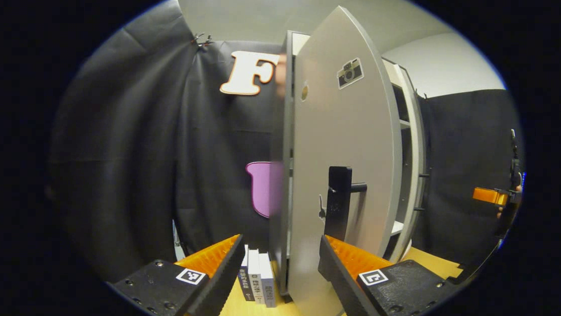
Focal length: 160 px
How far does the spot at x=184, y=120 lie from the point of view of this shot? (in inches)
23 in
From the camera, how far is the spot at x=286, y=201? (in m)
0.33 m
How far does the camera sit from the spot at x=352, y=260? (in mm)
85 mm
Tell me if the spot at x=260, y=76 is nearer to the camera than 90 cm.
yes
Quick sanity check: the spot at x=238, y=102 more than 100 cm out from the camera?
no
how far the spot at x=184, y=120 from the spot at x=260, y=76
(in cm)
41 cm
